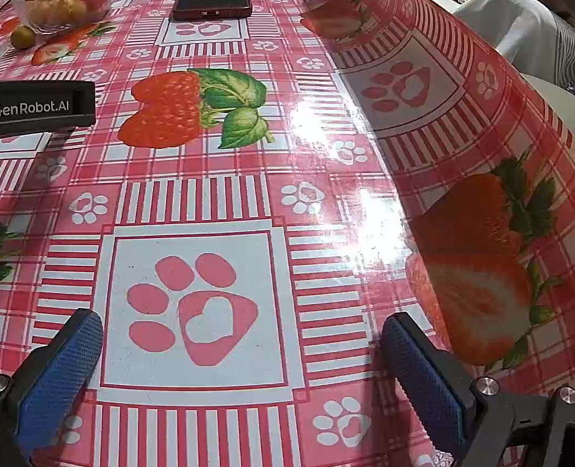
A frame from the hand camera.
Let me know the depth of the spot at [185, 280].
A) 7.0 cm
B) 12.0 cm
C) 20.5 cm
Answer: B)
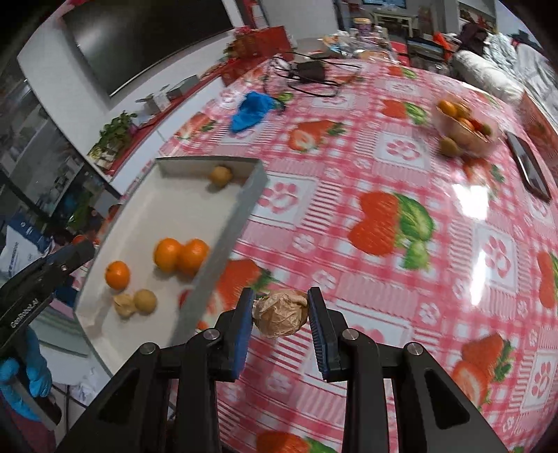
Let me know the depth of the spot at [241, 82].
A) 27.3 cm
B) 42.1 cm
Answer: B)
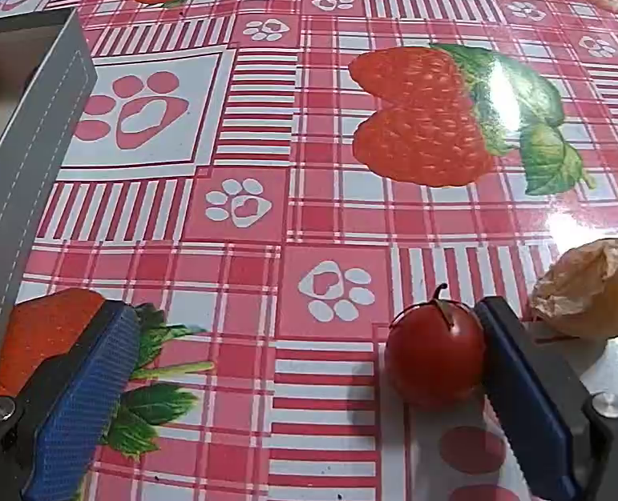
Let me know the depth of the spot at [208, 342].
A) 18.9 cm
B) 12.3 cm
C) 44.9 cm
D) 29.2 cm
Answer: B)
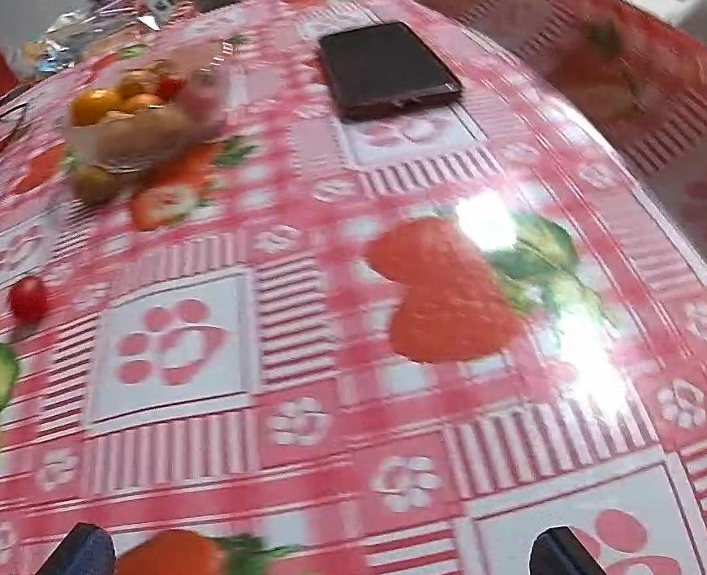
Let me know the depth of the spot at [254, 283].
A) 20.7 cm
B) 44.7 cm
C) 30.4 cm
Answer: A)
